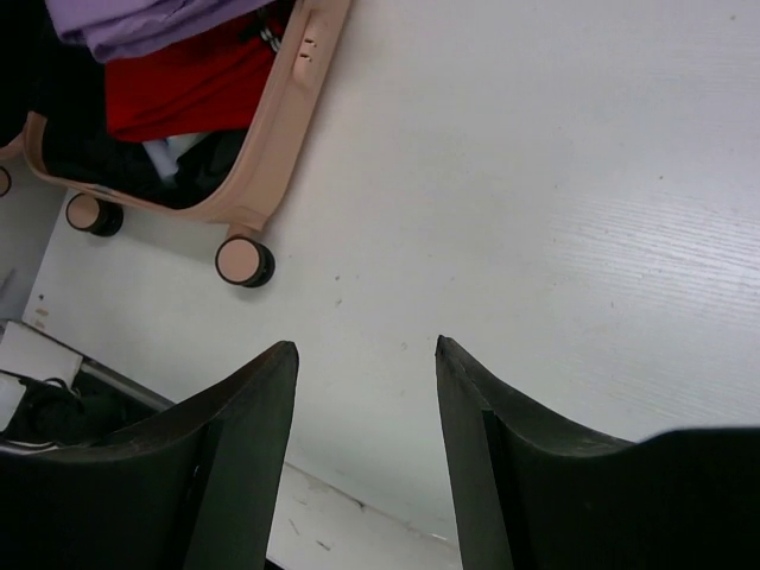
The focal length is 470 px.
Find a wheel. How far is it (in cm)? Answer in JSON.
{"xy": [244, 263], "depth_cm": 50.5}
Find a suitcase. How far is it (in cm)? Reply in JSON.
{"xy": [279, 131], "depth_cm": 47.8}
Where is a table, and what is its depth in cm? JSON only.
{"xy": [570, 179], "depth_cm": 43.1}
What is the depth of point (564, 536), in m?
0.05
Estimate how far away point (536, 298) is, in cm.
42.7
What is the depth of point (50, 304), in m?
0.71
